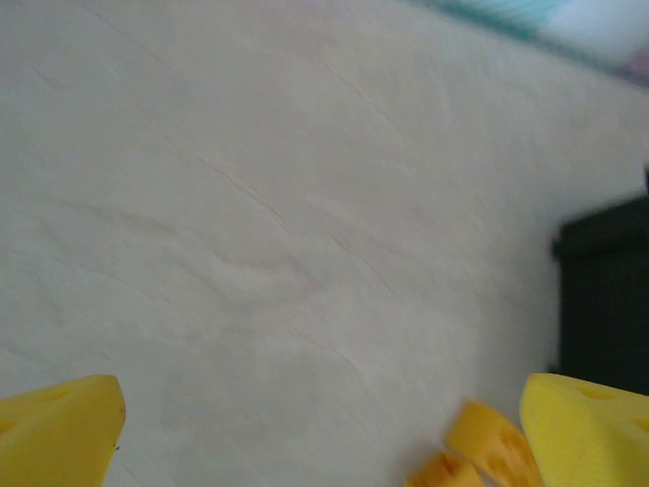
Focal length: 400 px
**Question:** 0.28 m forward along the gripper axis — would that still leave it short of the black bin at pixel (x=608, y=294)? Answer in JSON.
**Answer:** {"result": false}

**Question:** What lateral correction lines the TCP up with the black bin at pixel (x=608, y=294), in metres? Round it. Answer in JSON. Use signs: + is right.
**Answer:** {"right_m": 0.18}

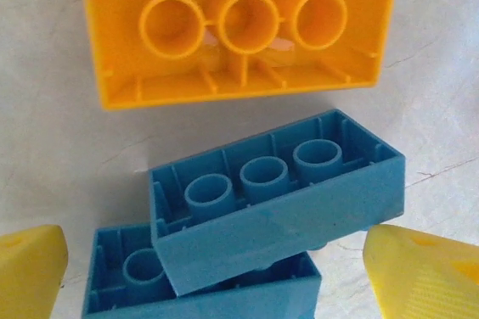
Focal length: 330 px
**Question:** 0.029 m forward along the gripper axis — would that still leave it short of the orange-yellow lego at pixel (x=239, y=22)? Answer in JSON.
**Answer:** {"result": false}

